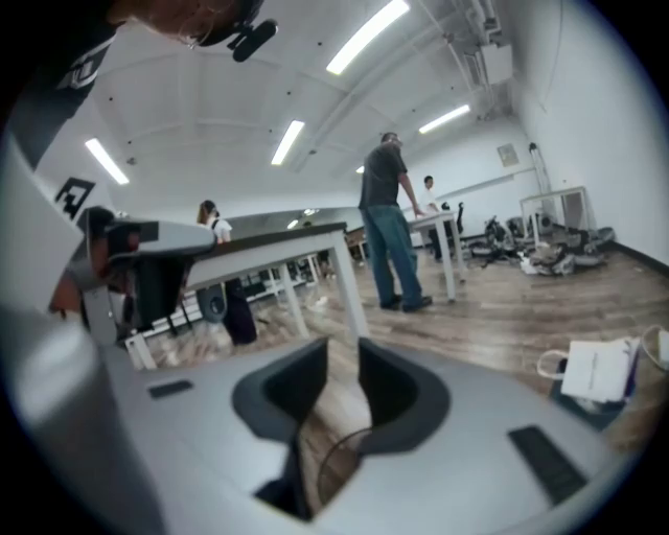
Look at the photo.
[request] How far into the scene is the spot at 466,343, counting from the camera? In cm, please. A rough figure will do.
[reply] 66 cm
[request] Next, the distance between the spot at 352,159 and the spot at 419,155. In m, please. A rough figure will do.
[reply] 2.07 m
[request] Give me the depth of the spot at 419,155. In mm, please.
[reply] 3907 mm
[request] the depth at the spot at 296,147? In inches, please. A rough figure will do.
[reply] 134 in
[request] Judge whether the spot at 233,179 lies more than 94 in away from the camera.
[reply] yes
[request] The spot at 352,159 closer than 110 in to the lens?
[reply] no
